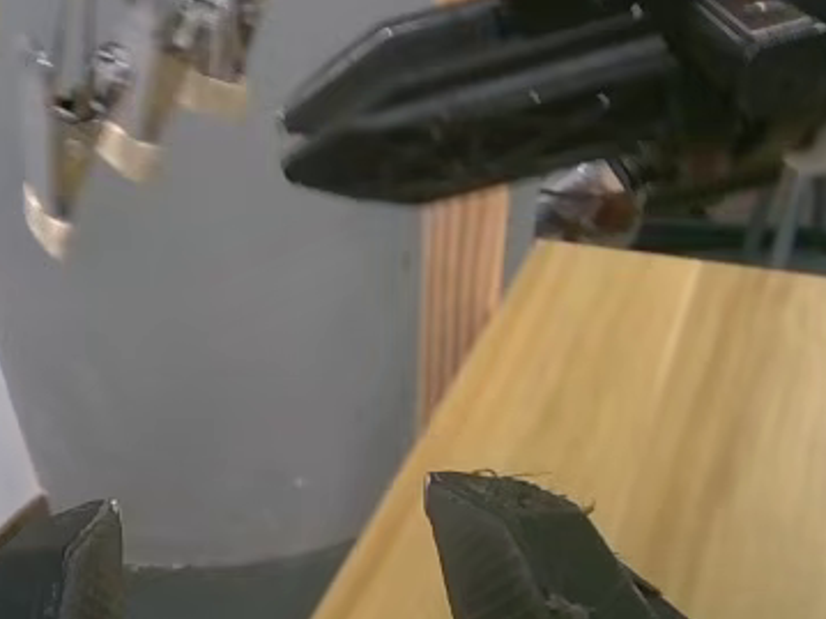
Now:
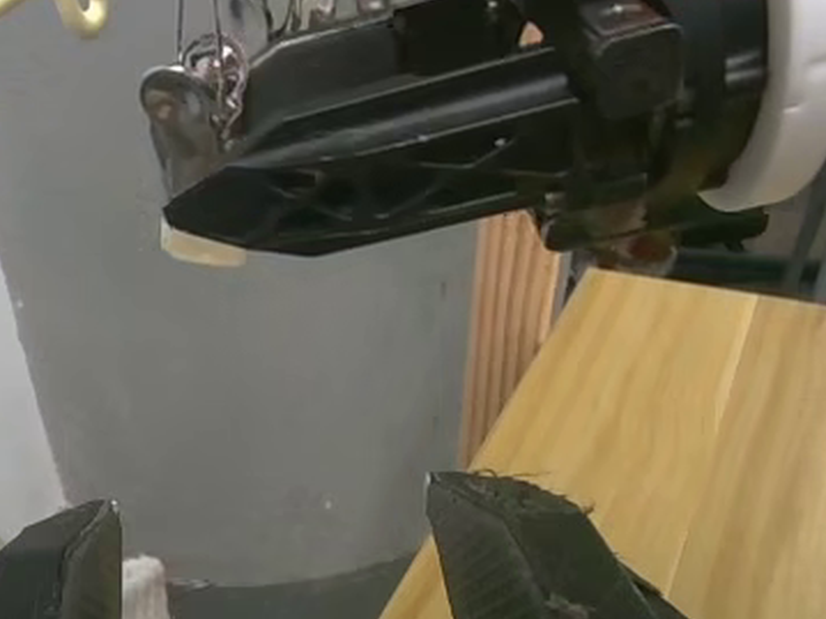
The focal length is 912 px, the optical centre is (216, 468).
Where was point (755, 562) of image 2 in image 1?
[693, 521]
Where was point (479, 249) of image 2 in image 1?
[427, 225]
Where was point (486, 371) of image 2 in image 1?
[439, 345]
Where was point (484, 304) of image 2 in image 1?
[434, 279]
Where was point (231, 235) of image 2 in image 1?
moved
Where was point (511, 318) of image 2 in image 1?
[461, 291]
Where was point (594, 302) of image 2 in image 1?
[543, 273]
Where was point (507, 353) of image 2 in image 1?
[458, 326]
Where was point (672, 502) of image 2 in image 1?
[615, 466]
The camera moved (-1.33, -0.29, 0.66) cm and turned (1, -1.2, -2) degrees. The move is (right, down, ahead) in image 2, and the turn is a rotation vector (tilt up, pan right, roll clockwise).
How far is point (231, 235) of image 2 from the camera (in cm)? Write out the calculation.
Match in image 1: it moved, so can't triangulate
Depth ≈ 15.9 cm
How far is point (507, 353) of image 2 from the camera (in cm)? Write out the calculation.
Match in image 1: (458, 326)
Lens distortion: small
Corrected for the turn = (458, 326) rotated by (-1, 1.2, 2) degrees = (482, 350)
Parallax in x = 482 − 507 = -25 px
Pixels from centre = 482 − 216 = 266 px
Depth = (focal length × move right − pixels from centre × move ahead) ÷ parallax = (912 × (-1.33) − 266 × 0.66) ÷ (-25) = (-1212.96 − 175.56) ÷ (-25) = -1388.52 ÷ (-25) = 55.5 cm
